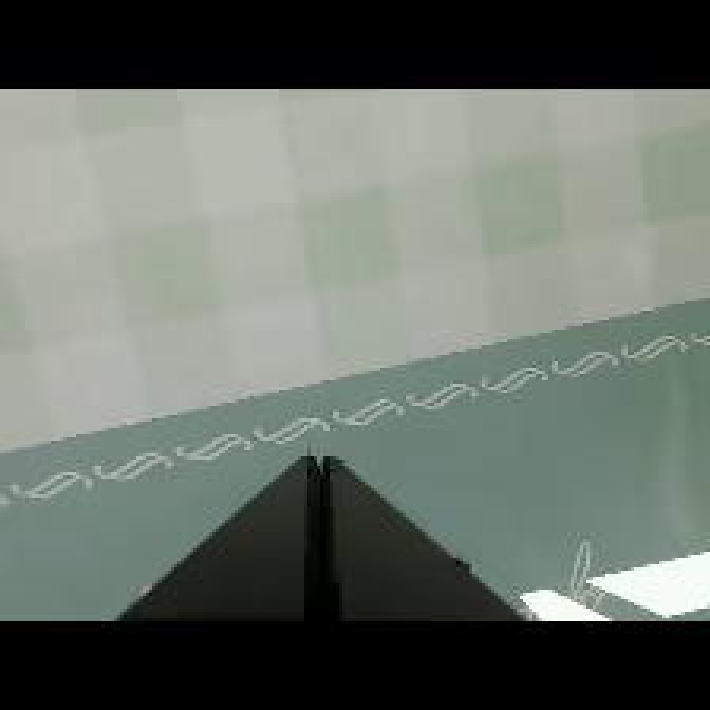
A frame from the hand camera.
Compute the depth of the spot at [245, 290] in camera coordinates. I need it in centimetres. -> 33 centimetres
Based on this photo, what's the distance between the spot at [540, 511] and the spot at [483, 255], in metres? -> 0.13 metres
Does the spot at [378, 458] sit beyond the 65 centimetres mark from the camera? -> Nope
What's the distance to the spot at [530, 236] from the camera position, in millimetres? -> 347 millimetres
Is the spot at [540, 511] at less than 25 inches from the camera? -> Yep
